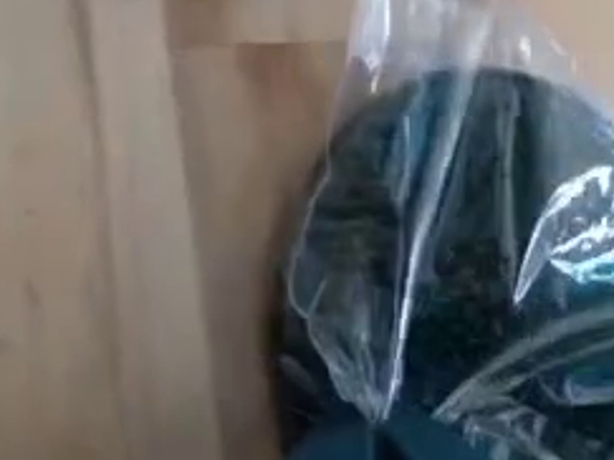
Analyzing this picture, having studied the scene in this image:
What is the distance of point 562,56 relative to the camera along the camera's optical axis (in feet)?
0.448

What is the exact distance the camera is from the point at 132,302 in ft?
0.338

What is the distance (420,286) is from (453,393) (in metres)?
0.015

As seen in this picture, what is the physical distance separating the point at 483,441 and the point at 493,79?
0.173ft

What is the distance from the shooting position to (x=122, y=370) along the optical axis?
0.332 feet

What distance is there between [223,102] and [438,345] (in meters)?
0.044

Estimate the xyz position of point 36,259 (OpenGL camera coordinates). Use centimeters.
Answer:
(-3.3, -0.4, -9.9)

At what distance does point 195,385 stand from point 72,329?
0.017 meters

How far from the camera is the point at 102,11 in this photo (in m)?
0.107

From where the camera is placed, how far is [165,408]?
10.3 centimetres

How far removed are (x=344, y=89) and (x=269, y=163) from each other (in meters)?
0.016

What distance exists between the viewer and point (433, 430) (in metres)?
0.092

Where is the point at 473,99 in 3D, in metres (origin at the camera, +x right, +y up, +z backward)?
(0.024, 0.019, -0.121)

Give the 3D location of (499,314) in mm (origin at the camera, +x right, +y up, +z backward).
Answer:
(27, -12, -115)

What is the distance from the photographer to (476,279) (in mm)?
115

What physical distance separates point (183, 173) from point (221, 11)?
0.92 inches

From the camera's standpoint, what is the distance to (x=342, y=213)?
112 mm

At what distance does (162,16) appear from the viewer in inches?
4.34
